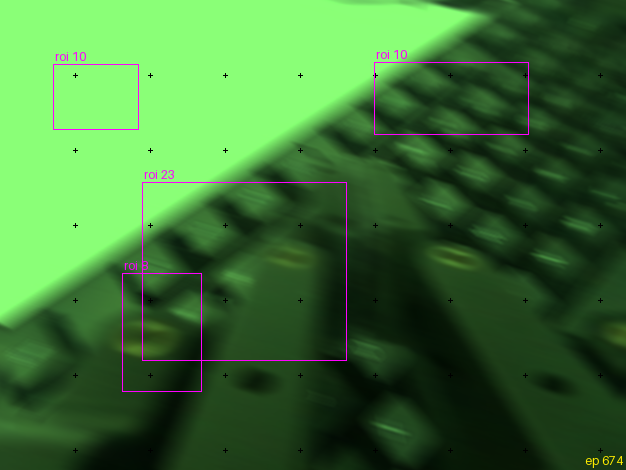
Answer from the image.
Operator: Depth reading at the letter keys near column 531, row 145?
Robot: 158 millimeters.
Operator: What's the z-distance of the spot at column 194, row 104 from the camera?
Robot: 181 millimeters.
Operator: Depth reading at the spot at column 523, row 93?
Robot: 166 millimeters.
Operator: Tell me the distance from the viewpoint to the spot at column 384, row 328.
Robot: 88 millimeters.
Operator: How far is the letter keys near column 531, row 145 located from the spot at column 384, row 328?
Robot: 110 millimeters.
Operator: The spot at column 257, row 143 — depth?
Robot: 174 millimeters.
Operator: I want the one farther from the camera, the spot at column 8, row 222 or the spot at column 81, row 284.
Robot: The spot at column 8, row 222.
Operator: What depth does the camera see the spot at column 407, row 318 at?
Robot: 82 millimeters.
